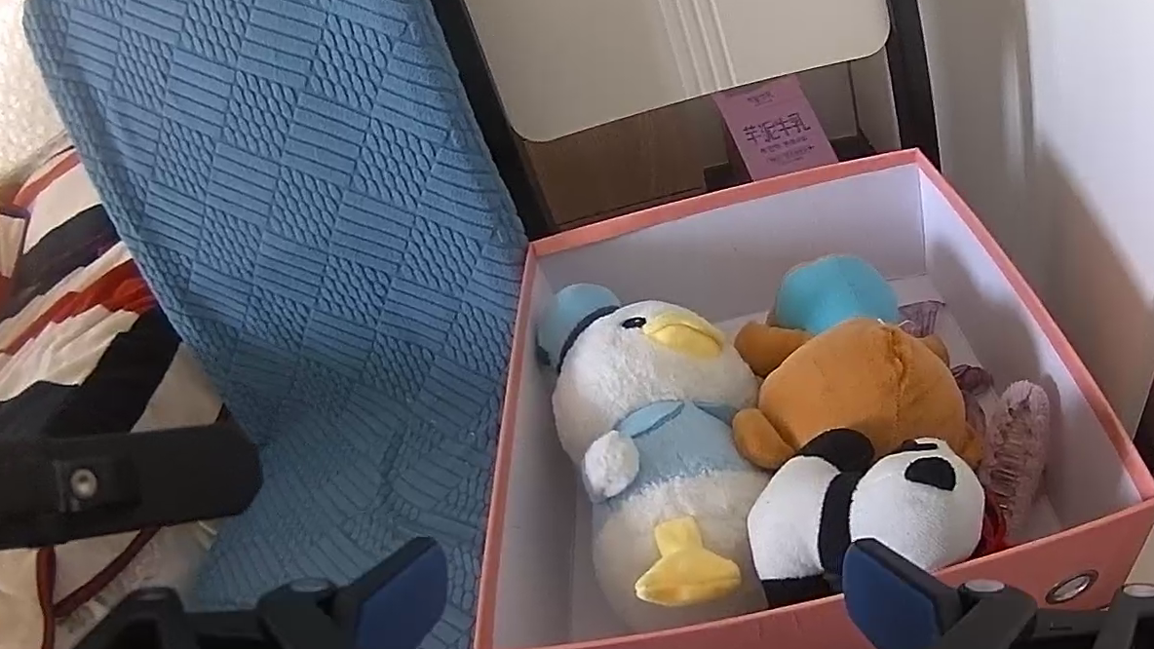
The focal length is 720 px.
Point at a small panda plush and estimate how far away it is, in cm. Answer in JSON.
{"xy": [918, 501], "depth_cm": 26.1}
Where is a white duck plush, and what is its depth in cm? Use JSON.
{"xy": [653, 382], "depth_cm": 38.6}
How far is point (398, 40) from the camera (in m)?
0.401
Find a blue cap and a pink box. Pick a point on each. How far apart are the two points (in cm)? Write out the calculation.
Blue cap: pixel (577, 307), depth ~ 45.8 cm
Pink box: pixel (718, 254), depth ~ 52.8 cm
Gap across the image ~ 10.8 cm
Depth gap = 52.8 - 45.8 = 7.0 cm
Straight-line distance = sqrt(gap across the image**2 + depth gap**2) = sqrt(10.8**2 + 7.0**2) = 12.9 cm
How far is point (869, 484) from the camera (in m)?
0.273
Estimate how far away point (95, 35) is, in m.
0.385
